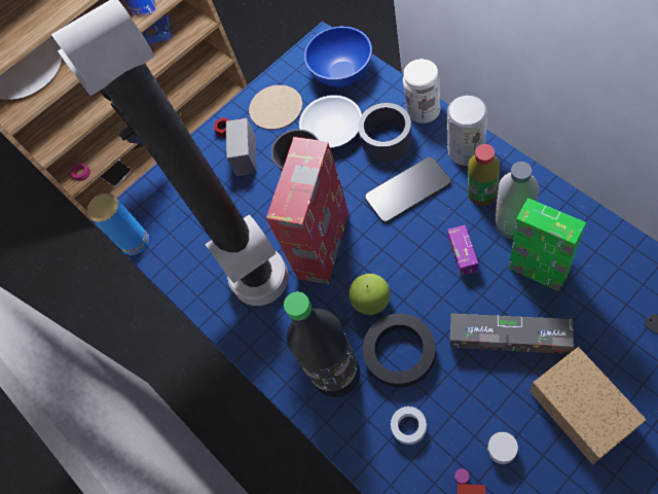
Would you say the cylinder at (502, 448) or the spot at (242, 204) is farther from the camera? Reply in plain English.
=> The spot at (242, 204), by depth.
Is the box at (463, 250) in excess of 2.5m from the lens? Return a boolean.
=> false
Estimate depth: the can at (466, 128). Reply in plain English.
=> Roughly 1.10m from the viewpoint.
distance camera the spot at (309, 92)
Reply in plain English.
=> Somewhere near 1.34m.
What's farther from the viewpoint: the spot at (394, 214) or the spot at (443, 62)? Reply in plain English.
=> It's the spot at (443, 62).
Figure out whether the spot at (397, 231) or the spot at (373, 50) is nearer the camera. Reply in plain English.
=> The spot at (397, 231) is closer.
